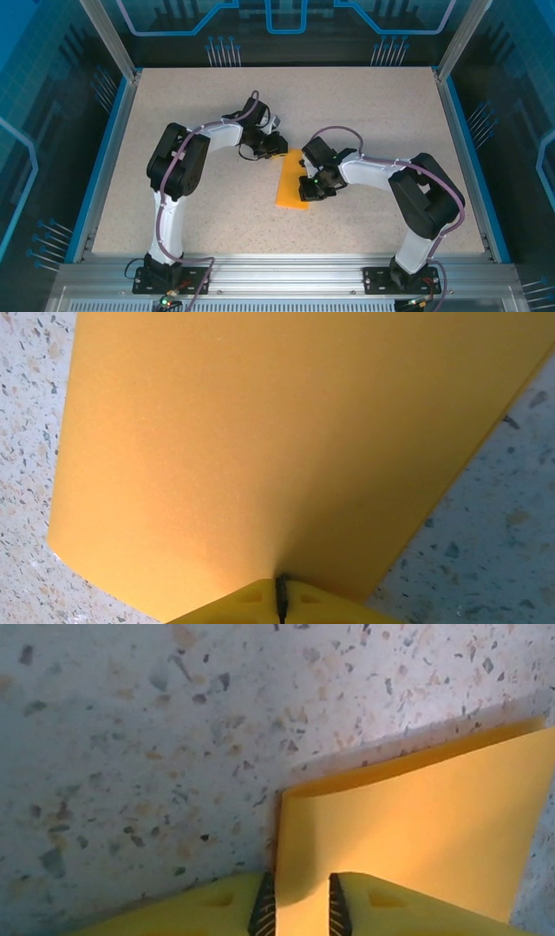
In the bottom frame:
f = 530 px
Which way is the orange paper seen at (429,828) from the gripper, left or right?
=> Right.
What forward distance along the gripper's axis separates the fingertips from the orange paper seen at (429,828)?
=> Approx. 29 millimetres.
